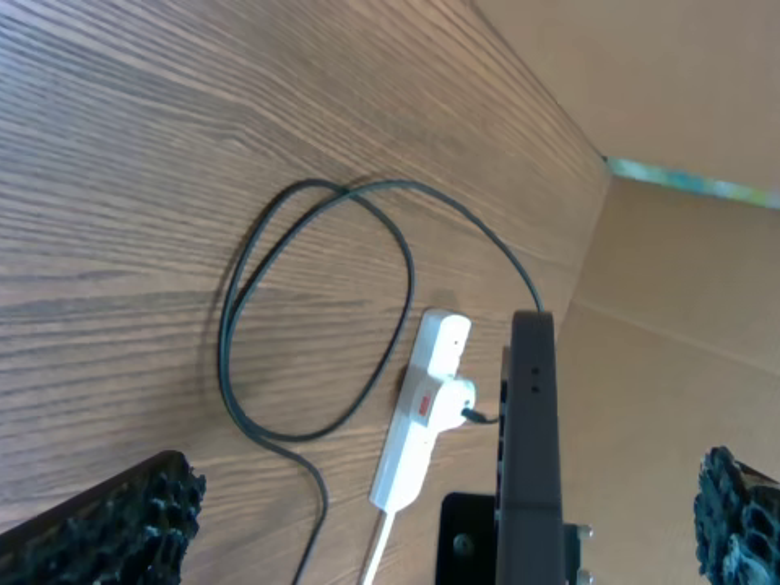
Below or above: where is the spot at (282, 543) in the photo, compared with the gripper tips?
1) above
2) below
2

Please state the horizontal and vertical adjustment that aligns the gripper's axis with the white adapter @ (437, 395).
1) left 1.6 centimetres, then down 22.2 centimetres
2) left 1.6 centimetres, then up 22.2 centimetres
1

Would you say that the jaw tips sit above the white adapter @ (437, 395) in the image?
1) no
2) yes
1

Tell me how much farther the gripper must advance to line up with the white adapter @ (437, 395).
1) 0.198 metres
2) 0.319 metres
2

